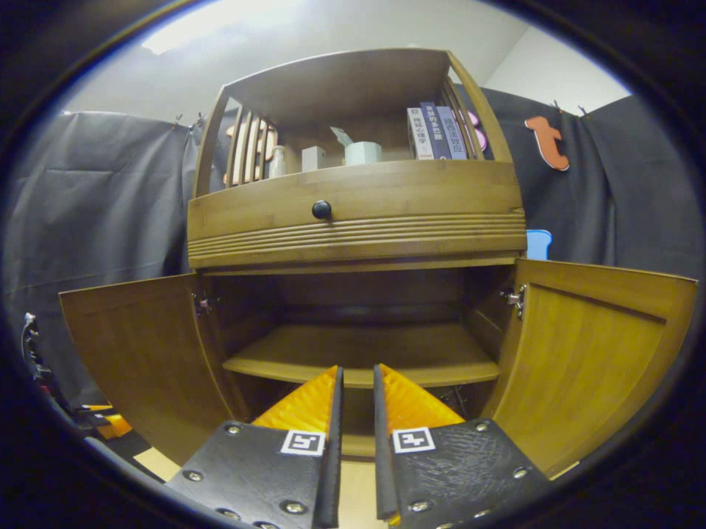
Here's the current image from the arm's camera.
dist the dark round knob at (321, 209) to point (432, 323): 51.3 cm
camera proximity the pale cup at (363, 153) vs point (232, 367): point (232, 367)
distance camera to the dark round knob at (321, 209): 30.4 cm
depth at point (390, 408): 8.7 cm
